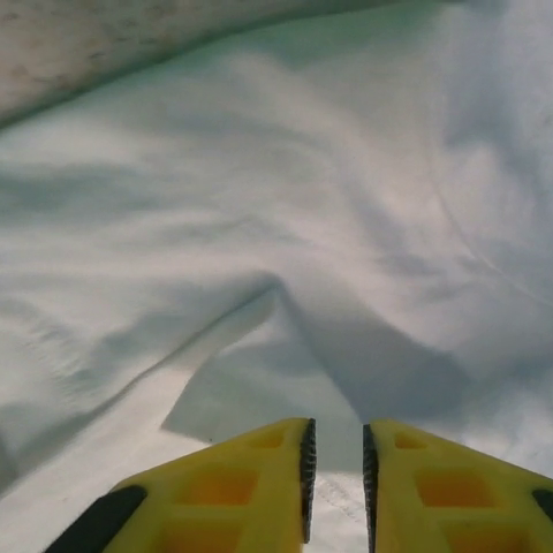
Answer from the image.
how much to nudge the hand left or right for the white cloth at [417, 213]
Something like 2.6 cm to the right.
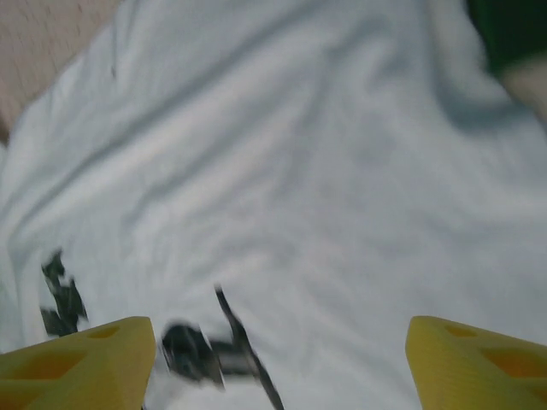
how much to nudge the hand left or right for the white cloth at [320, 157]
Something like 2.3 cm to the right.
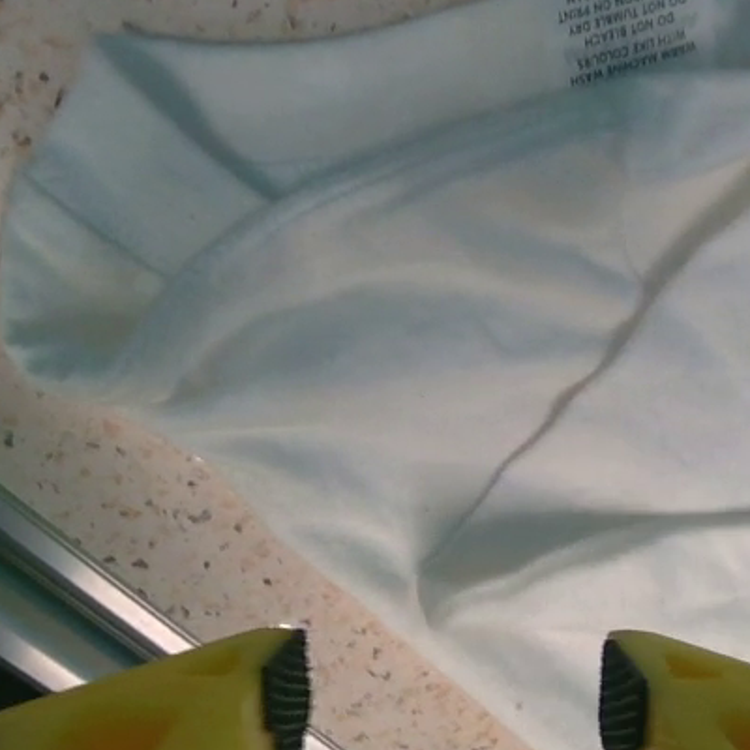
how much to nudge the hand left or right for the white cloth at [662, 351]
Something like 4.6 cm to the right.
